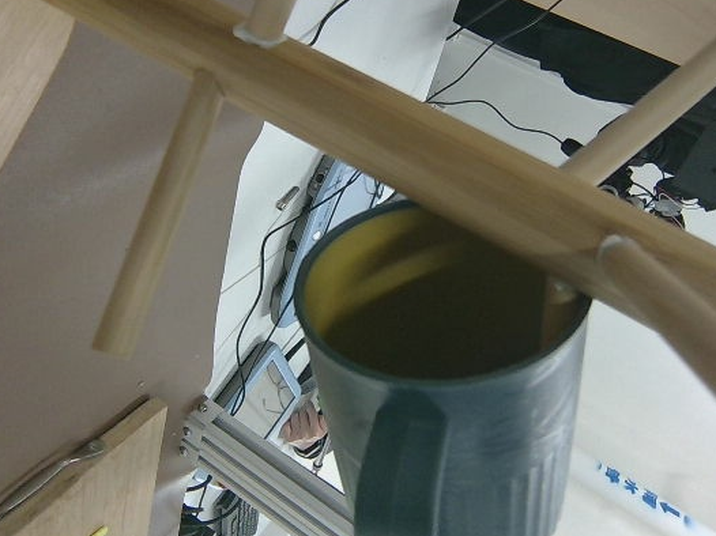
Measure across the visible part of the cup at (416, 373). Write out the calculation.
Actual span ~ 6.1 cm
Opposite edges: (315, 373), (579, 373)
Span in pixels = 579 - 315 = 264 px
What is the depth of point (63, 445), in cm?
45.4
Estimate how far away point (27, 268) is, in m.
0.336
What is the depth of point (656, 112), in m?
0.167
